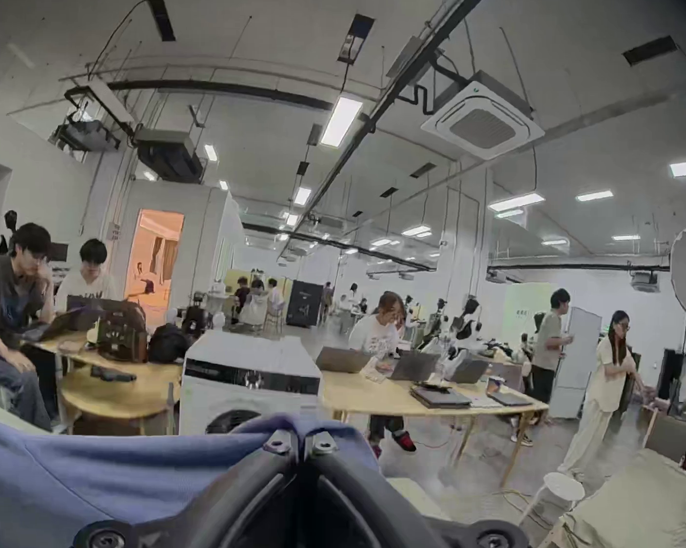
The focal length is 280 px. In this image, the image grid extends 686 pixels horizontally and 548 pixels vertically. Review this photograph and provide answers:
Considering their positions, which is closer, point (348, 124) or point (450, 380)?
point (450, 380)

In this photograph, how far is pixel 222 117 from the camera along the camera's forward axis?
5.195m

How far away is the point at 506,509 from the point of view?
1.239 meters

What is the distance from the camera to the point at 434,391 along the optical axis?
4.500 feet

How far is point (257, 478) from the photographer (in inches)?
2.53

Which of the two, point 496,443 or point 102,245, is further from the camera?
point 496,443

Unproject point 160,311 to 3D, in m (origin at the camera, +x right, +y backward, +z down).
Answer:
(-3.881, -5.013, 0.711)

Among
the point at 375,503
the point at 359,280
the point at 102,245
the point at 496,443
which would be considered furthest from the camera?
the point at 359,280

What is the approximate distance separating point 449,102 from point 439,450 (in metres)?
3.280

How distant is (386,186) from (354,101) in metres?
5.351

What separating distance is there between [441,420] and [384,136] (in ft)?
18.603

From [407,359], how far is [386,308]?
55.0 centimetres

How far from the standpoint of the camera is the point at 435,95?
2.955 meters

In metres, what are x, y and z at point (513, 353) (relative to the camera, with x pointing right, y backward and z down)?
(2.425, -3.352, 1.017)

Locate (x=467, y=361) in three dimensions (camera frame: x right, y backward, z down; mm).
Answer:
(898, -1788, 587)

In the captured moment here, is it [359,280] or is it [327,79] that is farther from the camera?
[359,280]

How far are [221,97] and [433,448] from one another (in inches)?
261.53

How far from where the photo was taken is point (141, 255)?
16.080 feet

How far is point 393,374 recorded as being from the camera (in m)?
1.597

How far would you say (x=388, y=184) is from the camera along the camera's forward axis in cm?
790.7

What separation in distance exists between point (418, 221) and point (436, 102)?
5.043 m

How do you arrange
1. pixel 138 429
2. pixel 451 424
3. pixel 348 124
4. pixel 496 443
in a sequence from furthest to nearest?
pixel 348 124, pixel 451 424, pixel 496 443, pixel 138 429

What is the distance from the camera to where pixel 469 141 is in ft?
9.473
